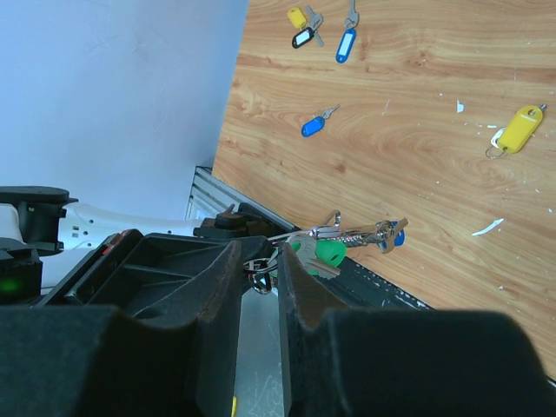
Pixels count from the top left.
To help a person at the camera spot the blue-tagged key at 314,126, should I tell them it's right or left of the yellow tag at 527,117?
[a] right
[b] left
Answer: b
If someone meant to list the blue-tagged key at 314,126 and the yellow tag at 527,117 from right to left but mistakenly went left to right, which would they name first, the blue-tagged key at 314,126 or the yellow tag at 527,117?
[a] the yellow tag
[b] the blue-tagged key
Answer: b
